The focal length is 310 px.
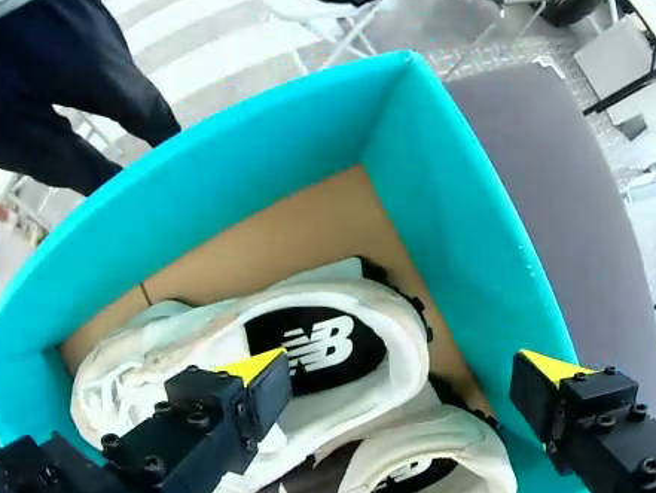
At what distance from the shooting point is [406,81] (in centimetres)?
12.7

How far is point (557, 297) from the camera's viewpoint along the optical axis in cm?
26.1

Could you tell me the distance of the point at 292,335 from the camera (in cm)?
19.2

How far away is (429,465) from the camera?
0.604 ft

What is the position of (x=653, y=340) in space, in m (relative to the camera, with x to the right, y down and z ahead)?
(0.478, 0.154, 0.262)

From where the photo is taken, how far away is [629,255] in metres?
0.271

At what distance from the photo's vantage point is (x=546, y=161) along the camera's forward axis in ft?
0.902

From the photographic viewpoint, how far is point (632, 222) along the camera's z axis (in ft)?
3.714

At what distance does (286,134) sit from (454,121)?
0.251 feet

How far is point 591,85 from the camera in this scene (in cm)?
120.5

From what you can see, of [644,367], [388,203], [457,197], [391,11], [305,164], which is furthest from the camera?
[391,11]

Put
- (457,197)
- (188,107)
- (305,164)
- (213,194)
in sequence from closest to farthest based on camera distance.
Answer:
(457,197), (213,194), (305,164), (188,107)

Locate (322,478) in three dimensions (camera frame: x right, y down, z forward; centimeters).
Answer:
(-1.3, 14.6, 16.0)

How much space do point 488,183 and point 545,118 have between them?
0.279 meters

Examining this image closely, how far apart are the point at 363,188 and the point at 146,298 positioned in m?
0.203

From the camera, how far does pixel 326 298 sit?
0.480ft

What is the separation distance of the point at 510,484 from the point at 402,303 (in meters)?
0.125

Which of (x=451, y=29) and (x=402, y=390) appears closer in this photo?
(x=402, y=390)

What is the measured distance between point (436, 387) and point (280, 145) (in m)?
0.224

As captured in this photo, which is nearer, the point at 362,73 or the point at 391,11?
the point at 362,73

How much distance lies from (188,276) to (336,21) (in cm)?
131.3

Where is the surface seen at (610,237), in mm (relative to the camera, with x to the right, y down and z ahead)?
(345, -10, 271)
